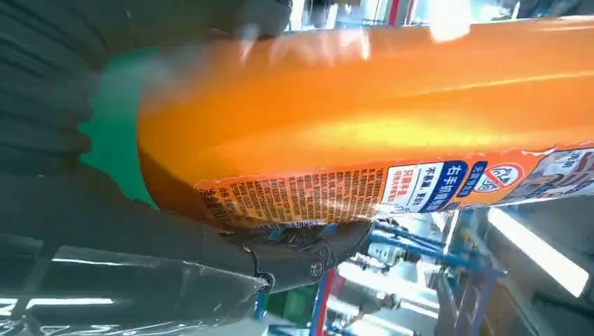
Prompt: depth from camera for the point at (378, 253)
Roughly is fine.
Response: 323 cm

